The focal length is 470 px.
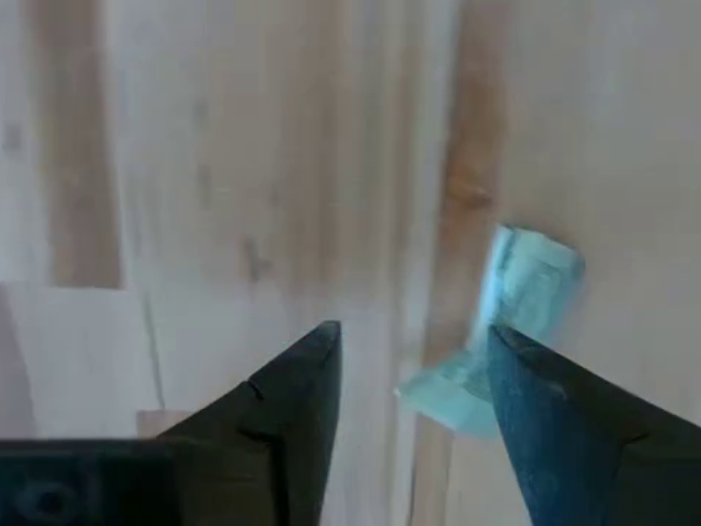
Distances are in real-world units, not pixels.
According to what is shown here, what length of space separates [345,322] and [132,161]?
0.07 meters

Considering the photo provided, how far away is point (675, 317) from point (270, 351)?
0.12 meters

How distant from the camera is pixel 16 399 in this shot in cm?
15.1

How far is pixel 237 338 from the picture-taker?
143mm

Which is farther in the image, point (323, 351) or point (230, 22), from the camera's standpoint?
point (230, 22)

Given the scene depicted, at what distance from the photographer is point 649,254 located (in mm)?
133

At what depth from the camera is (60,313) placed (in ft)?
0.47

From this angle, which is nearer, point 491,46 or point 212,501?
point 212,501

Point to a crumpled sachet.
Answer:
(514, 316)

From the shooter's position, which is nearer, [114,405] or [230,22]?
[230,22]

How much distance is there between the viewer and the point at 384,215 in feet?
0.43

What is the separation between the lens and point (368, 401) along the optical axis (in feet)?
0.48

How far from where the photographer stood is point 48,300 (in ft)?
0.46

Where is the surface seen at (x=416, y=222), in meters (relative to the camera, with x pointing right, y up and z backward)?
(0.019, 0.011, -0.132)

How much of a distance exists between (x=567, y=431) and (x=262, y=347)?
94 mm

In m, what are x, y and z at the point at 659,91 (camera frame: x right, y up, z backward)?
(0.082, 0.046, -0.121)

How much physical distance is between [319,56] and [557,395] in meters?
0.10

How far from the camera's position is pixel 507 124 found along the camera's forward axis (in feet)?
0.41
